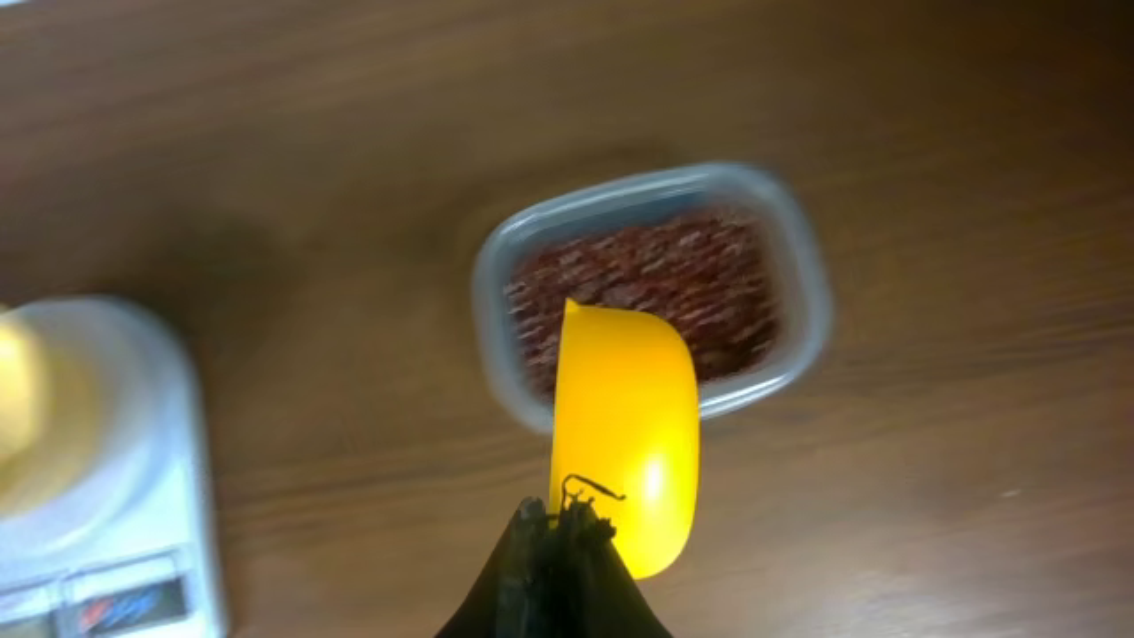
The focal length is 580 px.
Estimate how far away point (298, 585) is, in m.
0.330
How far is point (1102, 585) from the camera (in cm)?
30.0
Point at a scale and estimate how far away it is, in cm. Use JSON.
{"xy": [108, 552], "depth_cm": 32.0}
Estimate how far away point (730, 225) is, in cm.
30.6
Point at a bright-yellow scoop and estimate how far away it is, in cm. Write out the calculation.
Location: (628, 424)
Edges: (553, 436), (698, 444)
Span in pixels = √((698 − 553)² + (444 − 436)²) = 145 px
True span ≈ 2.9 cm
Distance from the camera = focal length × true span ÷ span in pixels = 580 × 2.9 ÷ 145 = 11.6 cm
